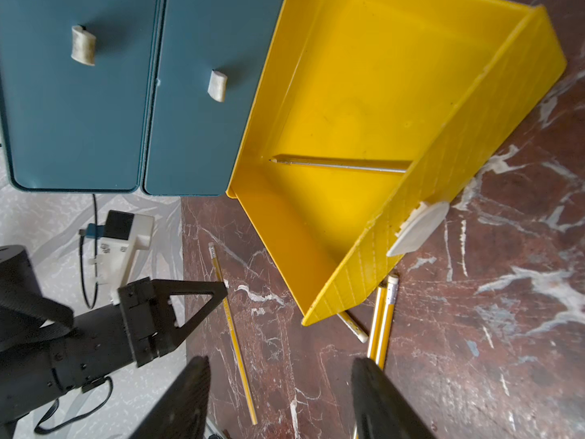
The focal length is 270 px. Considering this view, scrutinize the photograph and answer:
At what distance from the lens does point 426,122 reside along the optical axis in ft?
0.610

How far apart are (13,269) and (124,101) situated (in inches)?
5.70

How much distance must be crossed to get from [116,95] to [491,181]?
0.233 metres

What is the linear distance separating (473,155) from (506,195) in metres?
0.032

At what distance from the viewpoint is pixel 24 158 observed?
164 millimetres

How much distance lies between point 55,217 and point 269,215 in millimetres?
534

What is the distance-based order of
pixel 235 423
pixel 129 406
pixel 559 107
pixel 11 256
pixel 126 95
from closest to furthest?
pixel 559 107
pixel 126 95
pixel 11 256
pixel 235 423
pixel 129 406

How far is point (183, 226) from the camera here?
1.992 feet

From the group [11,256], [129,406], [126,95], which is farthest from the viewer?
[129,406]

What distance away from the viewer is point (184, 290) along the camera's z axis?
0.915ft

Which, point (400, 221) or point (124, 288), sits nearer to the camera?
point (400, 221)

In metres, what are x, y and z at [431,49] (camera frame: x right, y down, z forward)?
(0.091, -0.104, 0.181)

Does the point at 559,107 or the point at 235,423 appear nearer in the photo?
the point at 559,107

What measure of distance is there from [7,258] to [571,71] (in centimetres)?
36.2

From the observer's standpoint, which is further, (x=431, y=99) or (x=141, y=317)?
(x=141, y=317)

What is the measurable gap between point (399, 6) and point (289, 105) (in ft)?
0.427

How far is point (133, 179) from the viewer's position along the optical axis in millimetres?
207

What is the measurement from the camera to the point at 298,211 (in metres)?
0.285

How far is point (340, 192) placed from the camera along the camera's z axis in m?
0.244

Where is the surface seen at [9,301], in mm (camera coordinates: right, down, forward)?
(-203, 55, 186)

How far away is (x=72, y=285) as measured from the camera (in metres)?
0.546

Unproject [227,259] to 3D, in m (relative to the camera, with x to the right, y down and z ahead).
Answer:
(-0.105, 0.059, 0.433)

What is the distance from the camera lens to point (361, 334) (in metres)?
0.231
